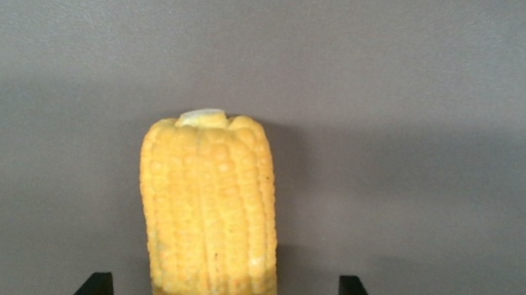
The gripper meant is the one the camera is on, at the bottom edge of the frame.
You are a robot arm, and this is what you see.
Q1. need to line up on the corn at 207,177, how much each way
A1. Left by 0.5 cm, up by 5.2 cm

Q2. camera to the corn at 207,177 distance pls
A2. About 12.8 cm

